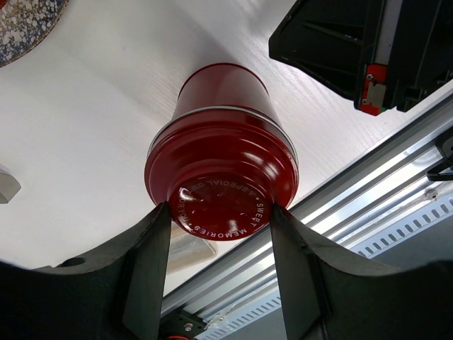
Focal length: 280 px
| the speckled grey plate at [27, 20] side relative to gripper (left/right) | left |
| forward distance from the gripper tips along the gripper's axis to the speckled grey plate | 13.1cm |
